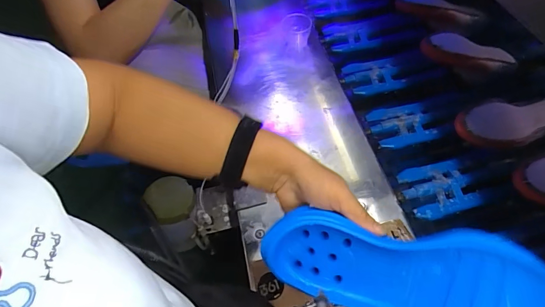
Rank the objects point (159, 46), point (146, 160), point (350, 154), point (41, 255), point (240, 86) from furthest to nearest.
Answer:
point (159, 46) > point (240, 86) > point (350, 154) > point (146, 160) > point (41, 255)

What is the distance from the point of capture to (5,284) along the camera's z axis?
6.52 inches

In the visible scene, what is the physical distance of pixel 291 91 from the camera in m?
0.671

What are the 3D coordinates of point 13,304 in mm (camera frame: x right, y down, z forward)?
(-108, 63, 164)

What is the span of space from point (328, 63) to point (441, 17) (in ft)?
0.910

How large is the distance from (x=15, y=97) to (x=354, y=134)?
1.575 feet

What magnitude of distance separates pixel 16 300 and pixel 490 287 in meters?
0.323

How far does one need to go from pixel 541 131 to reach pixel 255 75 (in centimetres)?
53.4

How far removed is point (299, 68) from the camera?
0.710 meters

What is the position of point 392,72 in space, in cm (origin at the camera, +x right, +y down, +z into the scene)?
(26.4, -17.8, 72.6)

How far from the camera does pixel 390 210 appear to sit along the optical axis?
513mm

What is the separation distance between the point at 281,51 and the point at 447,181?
42.4 centimetres

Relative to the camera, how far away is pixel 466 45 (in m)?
0.621

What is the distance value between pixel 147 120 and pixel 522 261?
0.350 meters

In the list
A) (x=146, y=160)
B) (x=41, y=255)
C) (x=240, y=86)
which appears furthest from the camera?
(x=240, y=86)

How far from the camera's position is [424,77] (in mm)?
700

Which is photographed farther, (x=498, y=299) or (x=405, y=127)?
(x=405, y=127)

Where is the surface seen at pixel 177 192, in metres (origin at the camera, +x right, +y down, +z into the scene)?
(-0.144, 0.058, 0.561)

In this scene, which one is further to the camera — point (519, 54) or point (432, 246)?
point (519, 54)

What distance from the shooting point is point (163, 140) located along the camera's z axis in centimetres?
34.4

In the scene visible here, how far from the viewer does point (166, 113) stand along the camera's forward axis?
334 millimetres

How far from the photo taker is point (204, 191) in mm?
624

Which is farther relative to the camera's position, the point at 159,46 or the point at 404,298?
the point at 159,46
